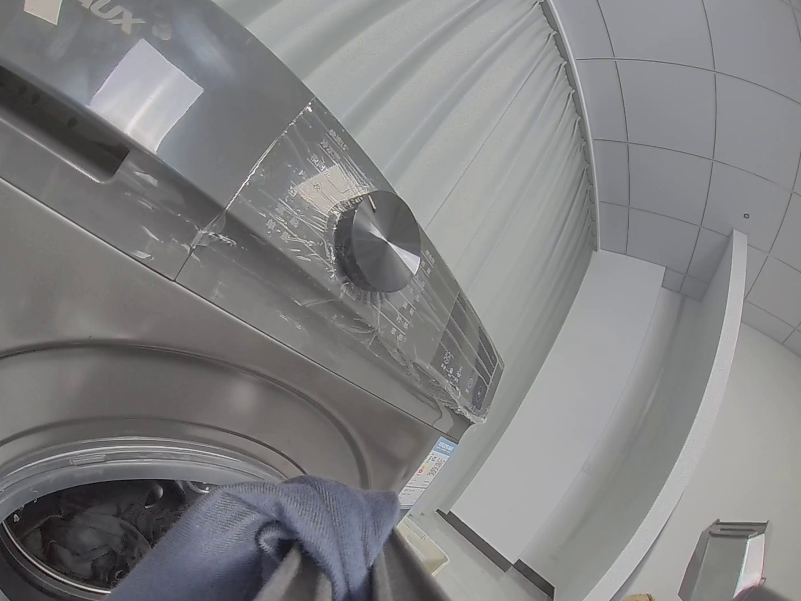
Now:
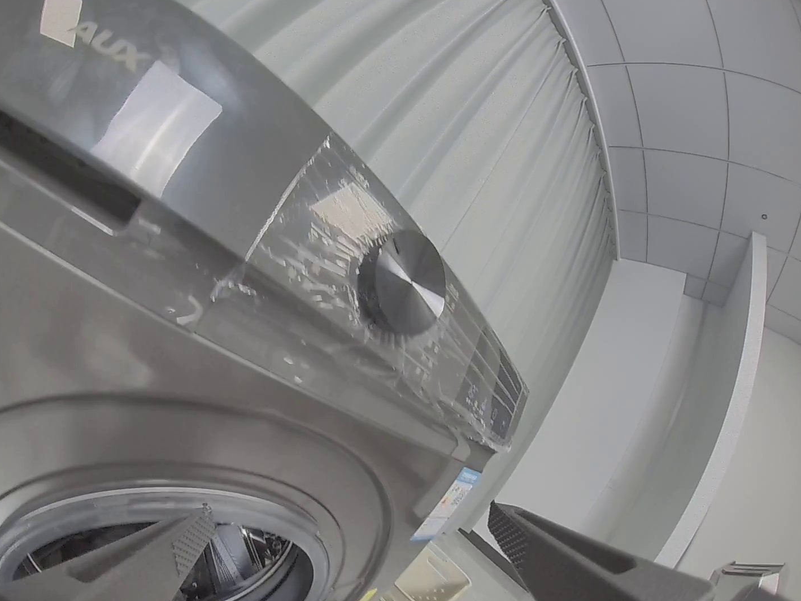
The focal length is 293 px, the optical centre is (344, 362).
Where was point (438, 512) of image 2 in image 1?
[416, 481]
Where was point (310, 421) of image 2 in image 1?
[288, 376]
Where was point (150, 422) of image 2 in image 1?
[129, 374]
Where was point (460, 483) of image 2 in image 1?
[436, 452]
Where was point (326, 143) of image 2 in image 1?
[307, 108]
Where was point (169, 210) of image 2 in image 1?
[156, 160]
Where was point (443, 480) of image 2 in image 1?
[420, 448]
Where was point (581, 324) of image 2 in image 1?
[560, 311]
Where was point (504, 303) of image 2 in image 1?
[484, 287]
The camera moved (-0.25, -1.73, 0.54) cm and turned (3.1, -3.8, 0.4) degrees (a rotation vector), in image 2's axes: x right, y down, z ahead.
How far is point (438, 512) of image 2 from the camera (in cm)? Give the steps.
Same point in image 1: (416, 481)
Lens distortion: too large to triangulate
Estimated depth ≈ 33.5 cm
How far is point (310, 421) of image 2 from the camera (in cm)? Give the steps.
Same point in image 1: (288, 376)
Lens distortion: small
With the camera's turn undone = (288, 376) rotated by (-3.1, 3.8, -0.4) degrees = (308, 392)
Shift in y = 392 - 421 = -29 px
Pixels from centre = 392 - 362 = 30 px
Depth = (focal length · move down - pixels from centre · move ahead) / shift = (293 · (-1.73) - 30 · 0.54) / (-29) = (-506.89 - 16.2) / (-29) = -523.09 / (-29) = 18.0 cm
